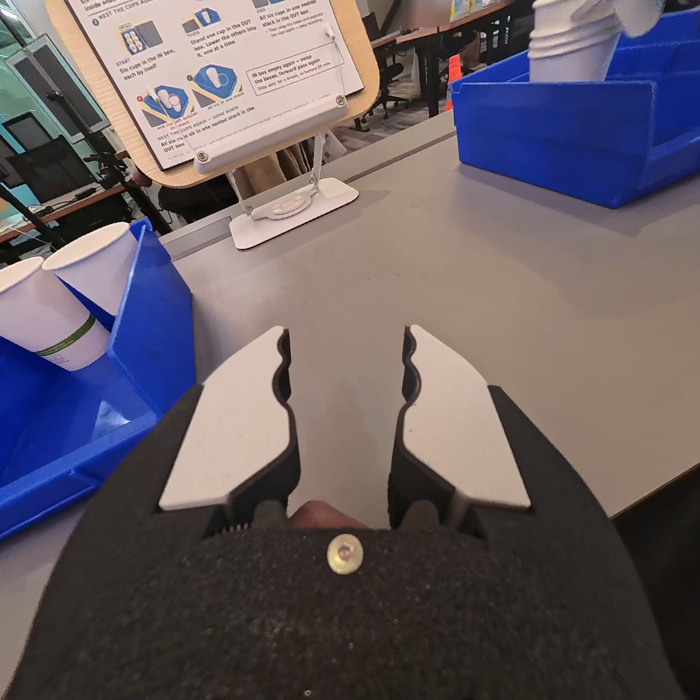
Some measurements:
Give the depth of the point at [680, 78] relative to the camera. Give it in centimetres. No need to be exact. 34 centimetres
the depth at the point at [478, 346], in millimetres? 226 millimetres
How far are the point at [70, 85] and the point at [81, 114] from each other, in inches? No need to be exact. 4 inches
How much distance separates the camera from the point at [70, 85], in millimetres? 1281 millimetres
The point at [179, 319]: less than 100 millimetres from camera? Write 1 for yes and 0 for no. 0
